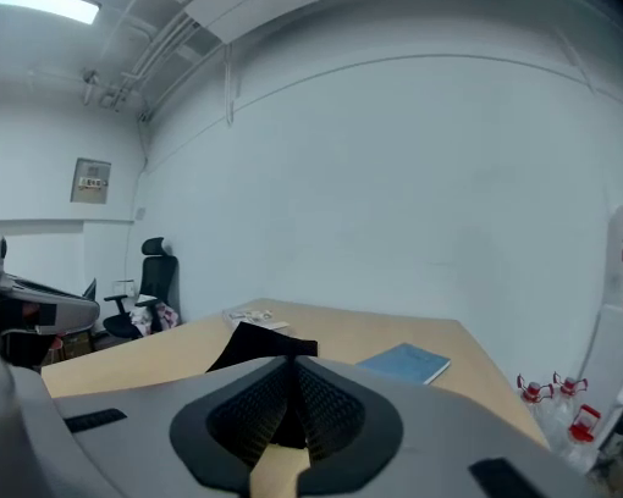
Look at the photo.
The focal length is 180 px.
How do the spot at (x=262, y=346) and pixel (x=207, y=125) compare, which is closer to the camera? Format: JSON
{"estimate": "spot at (x=262, y=346)"}
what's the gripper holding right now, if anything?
looks like a black cloth-like thing, but can't tell if it's gripped
Distance between the spot at (x=262, y=346) and pixel (x=304, y=106) please
Answer in millimeters. Format: JSON
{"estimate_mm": 1225}
the depth at pixel (x=210, y=191) in millimeters? Format: JSON
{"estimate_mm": 1249}
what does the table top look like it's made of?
light wood or wood laminate
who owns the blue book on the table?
can't tell from the photo
